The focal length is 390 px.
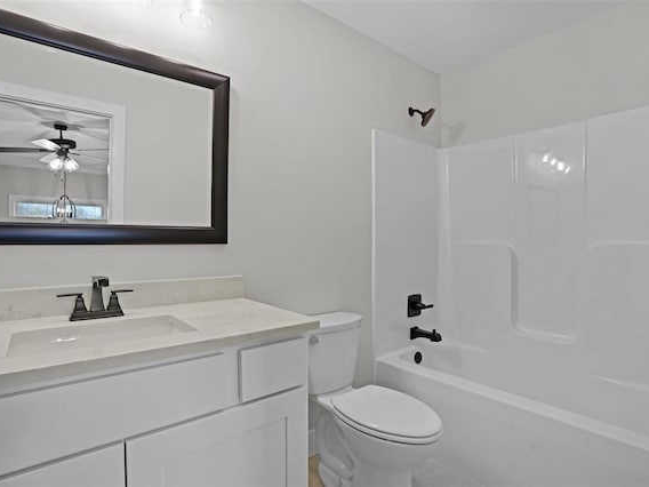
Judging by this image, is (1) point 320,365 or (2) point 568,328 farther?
(2) point 568,328

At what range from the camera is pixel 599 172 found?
209 cm

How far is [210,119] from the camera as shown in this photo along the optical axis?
161cm

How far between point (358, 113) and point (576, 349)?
175cm

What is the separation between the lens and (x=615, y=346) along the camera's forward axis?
2013 mm

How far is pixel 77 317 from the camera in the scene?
4.00 feet

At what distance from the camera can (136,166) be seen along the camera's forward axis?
1431 millimetres

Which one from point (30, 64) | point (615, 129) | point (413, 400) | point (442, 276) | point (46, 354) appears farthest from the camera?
point (442, 276)

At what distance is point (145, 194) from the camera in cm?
146

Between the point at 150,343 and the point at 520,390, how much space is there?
2.16 m

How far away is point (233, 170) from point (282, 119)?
38cm

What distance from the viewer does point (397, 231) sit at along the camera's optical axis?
2439mm

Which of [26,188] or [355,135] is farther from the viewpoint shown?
[355,135]

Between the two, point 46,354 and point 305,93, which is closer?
point 46,354

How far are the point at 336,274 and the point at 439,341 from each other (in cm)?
80

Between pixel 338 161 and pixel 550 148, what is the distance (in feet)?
4.00

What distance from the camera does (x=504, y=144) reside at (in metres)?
2.45

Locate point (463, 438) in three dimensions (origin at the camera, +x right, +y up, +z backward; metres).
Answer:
(0.63, -0.89, -1.80)

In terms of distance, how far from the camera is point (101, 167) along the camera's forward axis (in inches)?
53.5

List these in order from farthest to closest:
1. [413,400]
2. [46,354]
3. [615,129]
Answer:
[615,129]
[413,400]
[46,354]

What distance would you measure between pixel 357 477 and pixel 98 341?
1.19 m

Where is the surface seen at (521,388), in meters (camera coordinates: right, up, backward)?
(1.14, -0.84, -2.30)

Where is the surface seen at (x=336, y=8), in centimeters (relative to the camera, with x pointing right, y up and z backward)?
(6, 122, -203)
